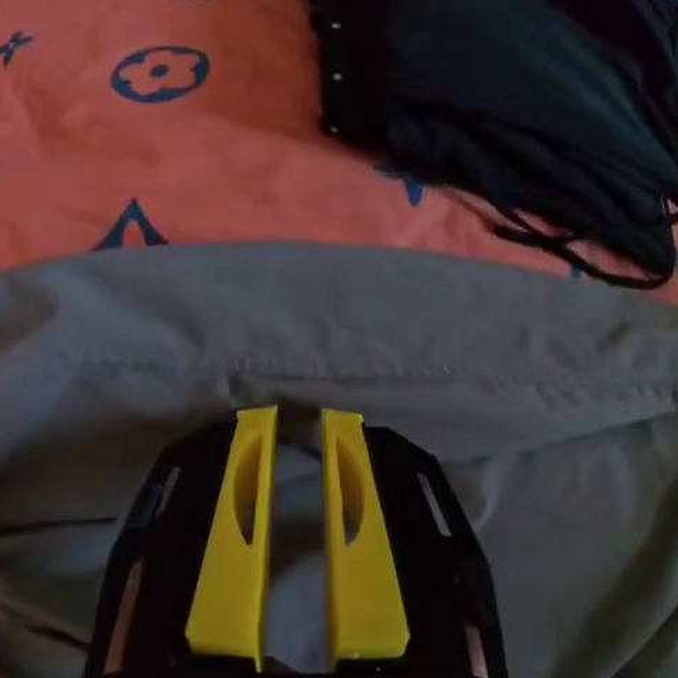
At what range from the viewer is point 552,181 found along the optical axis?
0.269 metres

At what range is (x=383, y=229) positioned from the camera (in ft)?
0.808

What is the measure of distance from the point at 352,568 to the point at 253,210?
0.680 ft

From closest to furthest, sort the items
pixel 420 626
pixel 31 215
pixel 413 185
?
pixel 420 626, pixel 31 215, pixel 413 185

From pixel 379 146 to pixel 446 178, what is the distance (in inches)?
2.04

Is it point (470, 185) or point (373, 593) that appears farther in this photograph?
point (470, 185)

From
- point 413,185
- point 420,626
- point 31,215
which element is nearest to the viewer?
point 420,626

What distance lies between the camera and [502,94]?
22.3cm

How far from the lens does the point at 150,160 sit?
0.731 feet

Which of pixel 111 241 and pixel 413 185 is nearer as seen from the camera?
pixel 111 241

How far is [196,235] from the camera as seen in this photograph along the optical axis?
0.698 feet

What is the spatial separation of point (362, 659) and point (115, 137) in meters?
0.301

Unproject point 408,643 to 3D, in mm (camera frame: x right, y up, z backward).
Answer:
(14, -52, -55)

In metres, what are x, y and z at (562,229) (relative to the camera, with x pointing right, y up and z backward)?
(0.185, 0.095, -0.299)

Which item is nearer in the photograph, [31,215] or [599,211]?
[31,215]

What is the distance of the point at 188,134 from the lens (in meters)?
0.235

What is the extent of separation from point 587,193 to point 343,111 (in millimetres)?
195

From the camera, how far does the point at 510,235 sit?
0.279 m

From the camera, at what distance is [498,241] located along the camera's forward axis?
10.78 inches

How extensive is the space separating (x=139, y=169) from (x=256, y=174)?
0.244 ft

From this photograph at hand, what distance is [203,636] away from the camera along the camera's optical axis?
51 millimetres

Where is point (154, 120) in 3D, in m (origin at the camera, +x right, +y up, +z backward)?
(-0.119, 0.156, -0.234)

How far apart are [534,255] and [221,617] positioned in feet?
1.000
